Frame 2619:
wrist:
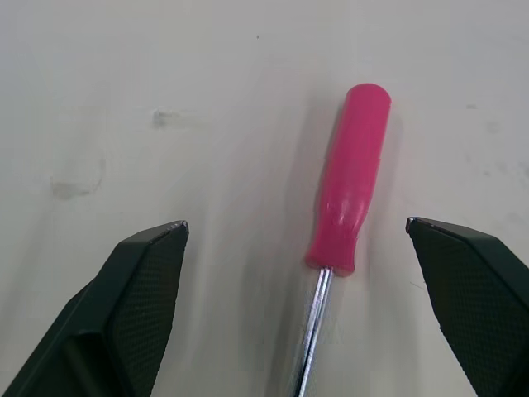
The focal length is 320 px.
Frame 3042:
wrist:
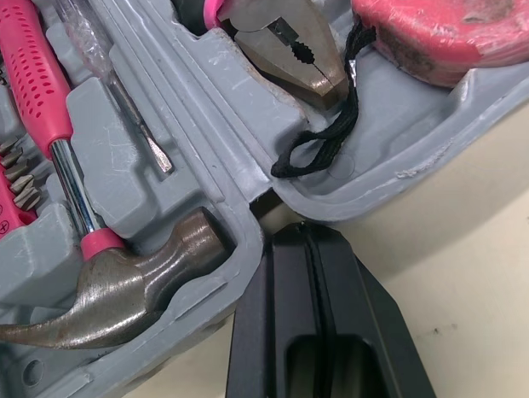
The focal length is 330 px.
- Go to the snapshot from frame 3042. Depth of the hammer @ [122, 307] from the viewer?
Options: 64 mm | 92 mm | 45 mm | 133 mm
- 92 mm
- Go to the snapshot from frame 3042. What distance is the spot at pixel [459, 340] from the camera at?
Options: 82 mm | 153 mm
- 82 mm
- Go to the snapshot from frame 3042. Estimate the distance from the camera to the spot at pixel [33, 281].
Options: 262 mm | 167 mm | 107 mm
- 107 mm
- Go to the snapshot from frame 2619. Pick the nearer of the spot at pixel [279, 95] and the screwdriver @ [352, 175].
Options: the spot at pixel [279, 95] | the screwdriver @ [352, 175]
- the screwdriver @ [352, 175]
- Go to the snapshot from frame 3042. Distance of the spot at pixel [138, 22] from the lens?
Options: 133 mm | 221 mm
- 133 mm
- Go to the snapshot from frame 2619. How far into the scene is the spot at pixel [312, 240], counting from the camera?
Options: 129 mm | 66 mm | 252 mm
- 129 mm
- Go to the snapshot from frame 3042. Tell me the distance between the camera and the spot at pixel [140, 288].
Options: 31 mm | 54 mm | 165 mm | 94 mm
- 94 mm
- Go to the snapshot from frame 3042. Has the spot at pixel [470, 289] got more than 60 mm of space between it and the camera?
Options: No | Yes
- Yes
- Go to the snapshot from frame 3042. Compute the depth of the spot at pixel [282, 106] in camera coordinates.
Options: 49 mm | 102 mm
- 102 mm
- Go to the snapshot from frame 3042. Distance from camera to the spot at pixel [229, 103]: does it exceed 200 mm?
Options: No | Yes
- No
